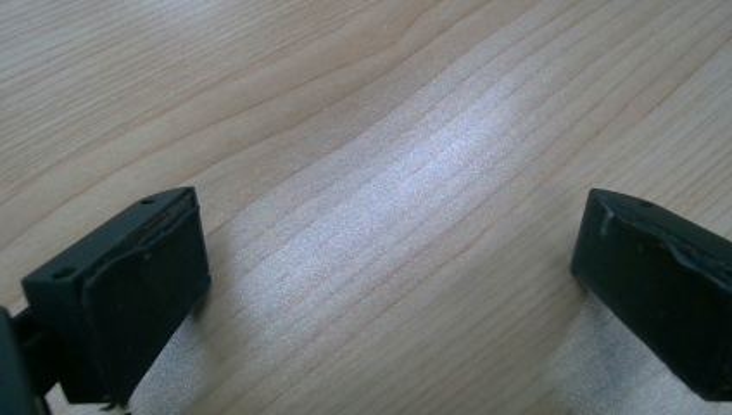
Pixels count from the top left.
i need the depth for point (344,158)
about 11.7 centimeters
I'm trying to tell which is farther from the camera, point (275,372) or point (214,95).
point (214,95)
I want to know how far point (211,90) is from the camera.
about 12.3 centimeters
What's the z-distance of point (473,116) from the camera?
about 12.3 centimeters
I need to know: is point (119,135) over 7 centimeters from the camera?
yes
how far is it point (211,90) to point (119,135)
about 3.1 centimeters
